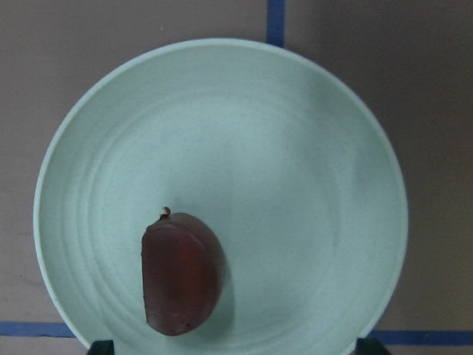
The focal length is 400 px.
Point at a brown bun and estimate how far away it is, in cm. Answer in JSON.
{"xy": [180, 274], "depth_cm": 19.7}
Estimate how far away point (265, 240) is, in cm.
23.4
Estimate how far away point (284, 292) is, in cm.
23.8
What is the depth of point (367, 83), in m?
0.220
